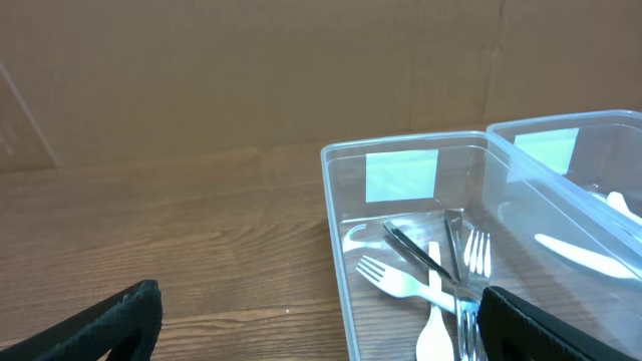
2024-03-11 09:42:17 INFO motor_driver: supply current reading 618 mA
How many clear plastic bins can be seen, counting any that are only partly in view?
Two
Is pixel (30, 229) nearer the camera than pixel (399, 125), or is it the reverse? Format: JSON
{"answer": "pixel (30, 229)"}
Work out how much farther pixel (108, 95) lies from the camera than pixel (530, 203) does. Give it in cm. Format: JSON
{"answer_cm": 25.0}
What depth does the camera see the plain cardboard wall at (251, 69) at? Give it in cm. Format: JSON
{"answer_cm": 54.7}
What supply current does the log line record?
618 mA
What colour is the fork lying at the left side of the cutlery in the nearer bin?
The fork is white.
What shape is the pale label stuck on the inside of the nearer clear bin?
Roughly rectangular
Please tell me the depth of pixel (103, 72) as seen from the camera. Give it in cm. Format: JSON
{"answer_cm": 52.8}
